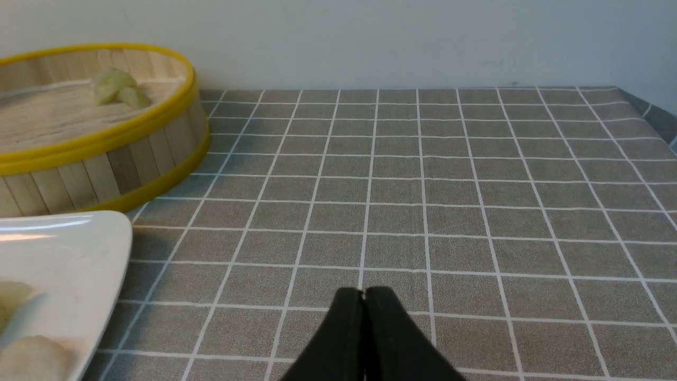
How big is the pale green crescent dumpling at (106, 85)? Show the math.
True size ≈ 4.5 cm
Endpoints: (93, 93), (128, 73)
Apparent size = √((128 - 93)² + (93 - 73)²) = 40 px
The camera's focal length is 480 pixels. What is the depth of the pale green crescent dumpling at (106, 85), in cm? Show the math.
Distance from the camera = focal length · true size / apparent size = 480 · 4.5 / 40 = 54.0 cm
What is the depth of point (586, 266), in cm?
34.9
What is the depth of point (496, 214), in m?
0.400
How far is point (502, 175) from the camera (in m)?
0.447
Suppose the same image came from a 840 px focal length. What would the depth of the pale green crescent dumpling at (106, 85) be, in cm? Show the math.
Distance from the camera = focal length · true size / apparent size = 840 · 4.5 / 40 = 94.5 cm
